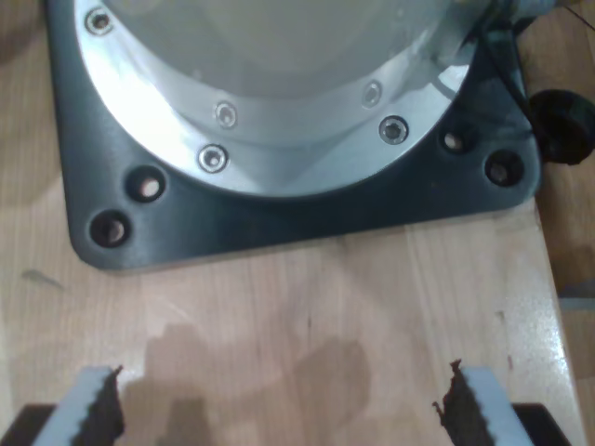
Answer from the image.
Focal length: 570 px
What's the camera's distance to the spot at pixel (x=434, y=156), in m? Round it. approximately 0.18 m
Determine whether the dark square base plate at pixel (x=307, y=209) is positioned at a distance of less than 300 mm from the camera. yes
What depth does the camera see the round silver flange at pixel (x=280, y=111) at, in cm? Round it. approximately 15 cm
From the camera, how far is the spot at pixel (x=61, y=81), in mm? approximately 177 mm
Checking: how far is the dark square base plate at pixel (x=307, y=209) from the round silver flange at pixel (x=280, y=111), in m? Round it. approximately 0.04 m
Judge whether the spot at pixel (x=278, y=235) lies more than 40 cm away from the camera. no
